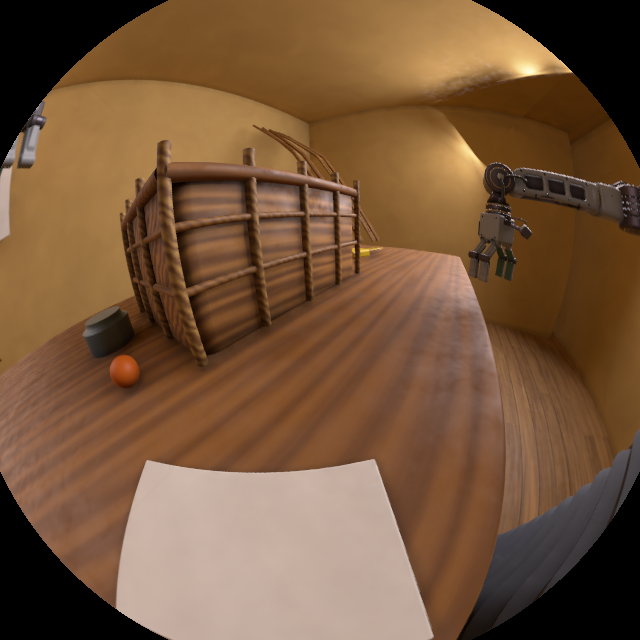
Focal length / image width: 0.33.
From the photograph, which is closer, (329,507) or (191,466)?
(329,507)

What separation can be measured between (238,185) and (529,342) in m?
2.572

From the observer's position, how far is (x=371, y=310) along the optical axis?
351mm

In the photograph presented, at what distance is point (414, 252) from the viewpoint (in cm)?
98.0

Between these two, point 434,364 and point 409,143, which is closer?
point 434,364

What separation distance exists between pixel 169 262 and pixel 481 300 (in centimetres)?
249.9

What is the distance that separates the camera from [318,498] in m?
0.098

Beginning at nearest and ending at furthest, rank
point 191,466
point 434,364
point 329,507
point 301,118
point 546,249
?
1. point 329,507
2. point 191,466
3. point 434,364
4. point 546,249
5. point 301,118

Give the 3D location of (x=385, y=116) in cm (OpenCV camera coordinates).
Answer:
(71.2, -221.1, 148.5)

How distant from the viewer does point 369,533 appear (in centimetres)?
7.4

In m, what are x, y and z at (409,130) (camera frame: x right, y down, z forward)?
(0.931, -1.971, 1.455)

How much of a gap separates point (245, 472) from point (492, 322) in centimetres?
258.9

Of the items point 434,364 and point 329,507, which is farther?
point 434,364

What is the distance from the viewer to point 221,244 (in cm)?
22.1

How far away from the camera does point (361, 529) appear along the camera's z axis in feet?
0.252

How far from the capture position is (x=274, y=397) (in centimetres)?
18.6

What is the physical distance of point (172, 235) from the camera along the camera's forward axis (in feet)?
0.521

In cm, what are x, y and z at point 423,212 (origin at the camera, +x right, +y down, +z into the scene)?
(106.1, -110.2, 181.9)

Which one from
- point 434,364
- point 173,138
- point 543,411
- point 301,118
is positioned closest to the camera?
point 434,364

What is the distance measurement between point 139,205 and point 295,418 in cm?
32.3

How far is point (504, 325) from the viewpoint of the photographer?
1736mm

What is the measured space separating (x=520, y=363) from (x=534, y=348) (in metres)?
0.457

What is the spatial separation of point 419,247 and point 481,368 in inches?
85.30
